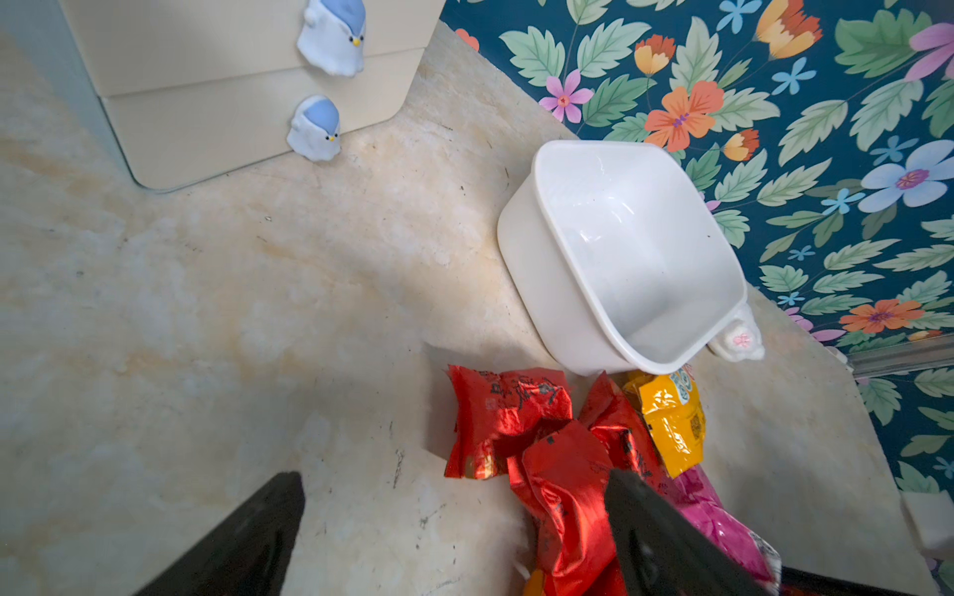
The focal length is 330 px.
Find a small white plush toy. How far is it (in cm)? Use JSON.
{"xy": [333, 32], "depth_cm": 14.1}
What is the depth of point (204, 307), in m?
0.155
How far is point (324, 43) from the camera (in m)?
0.143
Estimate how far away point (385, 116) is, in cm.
24.8
